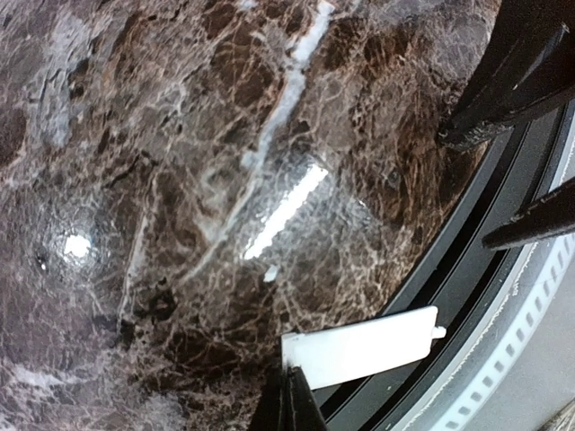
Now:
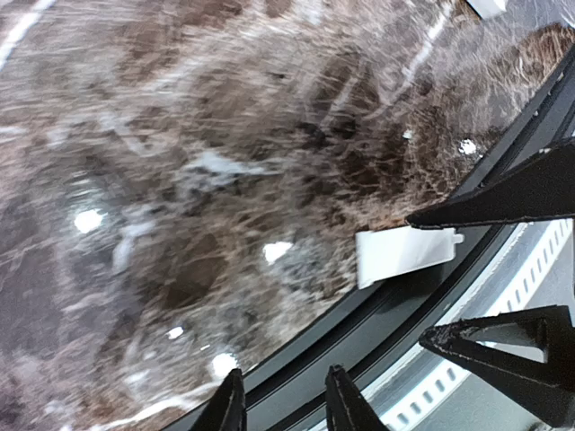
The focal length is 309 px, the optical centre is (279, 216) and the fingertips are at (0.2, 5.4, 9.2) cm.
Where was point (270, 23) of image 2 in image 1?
[8, 175]
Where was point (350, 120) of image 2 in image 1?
[161, 292]
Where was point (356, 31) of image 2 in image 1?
[134, 121]
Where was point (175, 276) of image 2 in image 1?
out of view
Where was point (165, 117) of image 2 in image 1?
out of view
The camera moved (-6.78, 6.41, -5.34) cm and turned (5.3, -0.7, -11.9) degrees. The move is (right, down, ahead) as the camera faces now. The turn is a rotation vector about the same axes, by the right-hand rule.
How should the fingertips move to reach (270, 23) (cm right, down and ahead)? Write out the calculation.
In image 1: (8, 175)
Lens distortion: too large to triangulate
Estimated depth ~ 11.8 cm
Right of the camera ~ -0.4 cm
Down from the camera ~ -8.5 cm
Offset = (right, down, depth) - fingertips = (-0.4, -8.5, 11.8) - (0.2, 5.4, 9.2) = (-0.6, -13.9, 2.6) cm
If I closed now, would that point be between the fingertips? no
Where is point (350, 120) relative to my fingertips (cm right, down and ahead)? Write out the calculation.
In image 1: (161, 292)
Lens distortion: small
With the camera's turn undone = (161, 292) rotated by (-5.3, 0.7, 11.9) degrees = (146, 296)
Parallax in x = 146 - 350 = -204 px
Pixels from centre = 146 - 279 = -133 px
Depth = (focal length * move right - pixels from centre * move ahead) / parallax = (309 * (-6.78) - (-133) * (-5.34)) / (-204) = (-2095.02 - 710.22) / (-204) = -2805.24 / (-204) = 13.8 cm
Right of the camera ~ 3.3 cm
Down from the camera ~ -4.5 cm
Offset = (right, down, depth) - fingertips = (3.3, -4.5, 13.8) - (0.2, 5.4, 9.2) = (3.1, -9.9, 4.6) cm
If I closed now, would that point be between the fingertips? no
